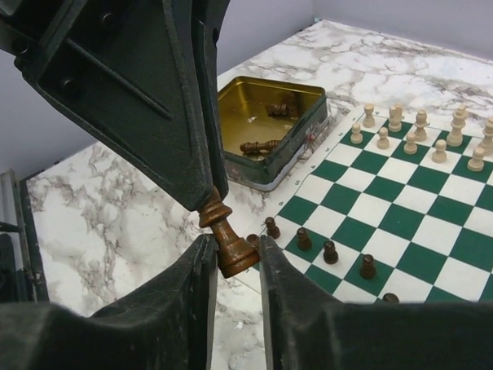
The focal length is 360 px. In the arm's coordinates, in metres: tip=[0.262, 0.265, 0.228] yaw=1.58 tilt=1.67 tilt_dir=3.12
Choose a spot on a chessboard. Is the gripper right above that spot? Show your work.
Chessboard: at (470, 236)
Spot straight below the gripper: (238, 242)
Offset right in the image ≈ 0.186 m
Offset up in the image ≈ 0.131 m
Image right, in the arm's axes = (cos(yaw), sin(yaw)) = (cos(1.58), sin(1.58)) = (-0.009, 1.000)
Image up, in the arm's axes = (-sin(yaw), cos(yaw)) = (-1.000, -0.009)
Move = offset right × image right + offset up × image up = 0.186 × (-0.009, 1.000) + 0.131 × (-1.000, -0.009) = (-0.133, 0.185) m
Target = tip + move = (0.262, 0.265) + (-0.133, 0.185) = (0.129, 0.450) m
Length of the move = √((-0.133)² + 0.185²) = 0.228 m
Lined up (within 0.02 m)? 0.228 ≥ 0.02, so no
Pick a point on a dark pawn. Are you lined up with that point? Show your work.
Dark pawn: at (305, 244)
Spot straight below the gripper: (238, 242)
Offset right in the image ≈ 0.021 m
Offset up in the image ≈ 0.149 m
Image right, in the arm's axes = (cos(yaw), sin(yaw)) = (cos(1.58), sin(1.58)) = (-0.009, 1.000)
Image up, in the arm's axes = (-sin(yaw), cos(yaw)) = (-1.000, -0.009)
Move = offset right × image right + offset up × image up = 0.021 × (-0.009, 1.000) + 0.149 × (-1.000, -0.009) = (-0.149, 0.020) m
Target = tip + move = (0.262, 0.265) + (-0.149, 0.020) = (0.113, 0.285) m
Length of the move = √((-0.149)² + 0.020²) = 0.150 m
Lined up (within 0.02 m)? 0.150 ≥ 0.02, so no
